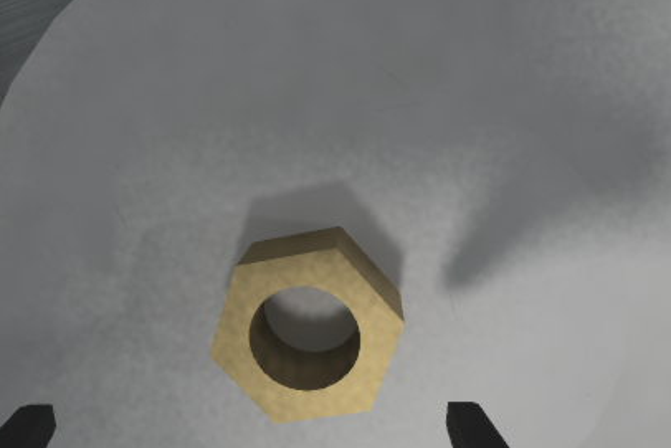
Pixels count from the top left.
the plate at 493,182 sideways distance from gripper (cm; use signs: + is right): 5
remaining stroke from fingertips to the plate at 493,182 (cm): 4
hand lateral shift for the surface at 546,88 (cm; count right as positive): 6
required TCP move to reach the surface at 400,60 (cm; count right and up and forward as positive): (3, 6, 4)
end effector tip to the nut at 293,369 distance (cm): 3
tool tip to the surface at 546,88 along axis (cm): 4
